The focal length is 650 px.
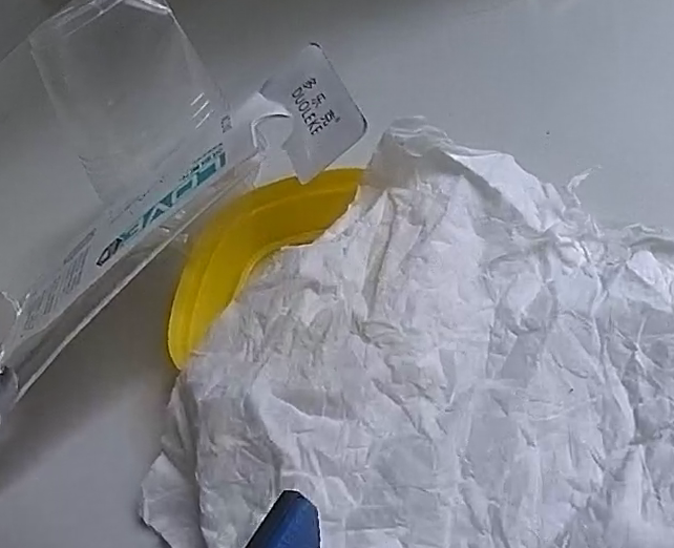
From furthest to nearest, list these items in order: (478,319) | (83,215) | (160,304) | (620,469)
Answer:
(83,215) > (160,304) > (478,319) > (620,469)

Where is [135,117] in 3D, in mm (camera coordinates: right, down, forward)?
(-73, -55, 216)

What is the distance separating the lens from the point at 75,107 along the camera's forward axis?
21.2cm

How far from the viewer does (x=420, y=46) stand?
10.20 inches

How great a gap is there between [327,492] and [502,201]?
0.086 meters

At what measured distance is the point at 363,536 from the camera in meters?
0.134

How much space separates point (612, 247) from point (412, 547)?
95mm

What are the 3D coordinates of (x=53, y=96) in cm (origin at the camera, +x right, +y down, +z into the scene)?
(-10.5, -6.4, 21.1)

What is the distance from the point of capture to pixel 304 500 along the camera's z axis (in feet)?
0.371

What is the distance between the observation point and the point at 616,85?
0.201 meters

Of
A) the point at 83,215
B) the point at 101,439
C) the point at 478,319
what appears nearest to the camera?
the point at 478,319

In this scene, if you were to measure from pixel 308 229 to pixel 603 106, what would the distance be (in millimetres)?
105

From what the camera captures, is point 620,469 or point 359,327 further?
point 359,327

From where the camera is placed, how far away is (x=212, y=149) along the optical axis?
7.51 inches

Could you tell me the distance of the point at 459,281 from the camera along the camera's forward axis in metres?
0.159

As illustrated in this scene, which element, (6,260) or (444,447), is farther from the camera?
(6,260)

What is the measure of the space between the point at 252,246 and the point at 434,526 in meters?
0.101

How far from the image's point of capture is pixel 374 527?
13.5cm

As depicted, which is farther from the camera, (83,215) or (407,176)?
(83,215)

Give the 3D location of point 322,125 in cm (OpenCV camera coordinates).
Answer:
(-0.5, -4.3, 18.5)

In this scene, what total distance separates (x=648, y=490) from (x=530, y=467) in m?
0.028

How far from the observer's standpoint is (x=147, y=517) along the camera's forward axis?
173mm

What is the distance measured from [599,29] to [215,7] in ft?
0.809
